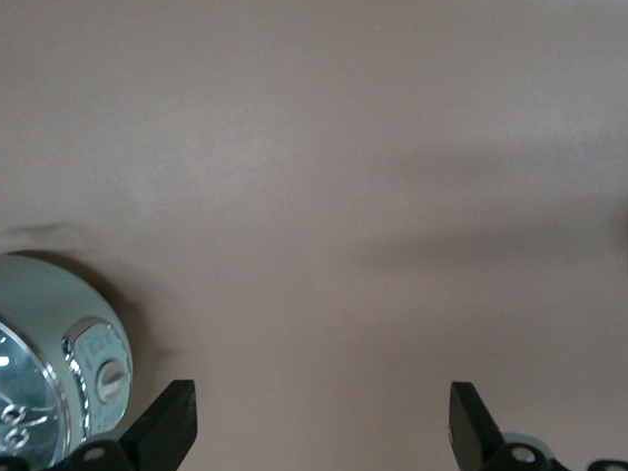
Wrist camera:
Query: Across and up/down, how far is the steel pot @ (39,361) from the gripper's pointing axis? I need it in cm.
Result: left: 25.1, then down: 5.5
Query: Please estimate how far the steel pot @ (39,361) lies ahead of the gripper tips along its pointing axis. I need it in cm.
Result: 19.1
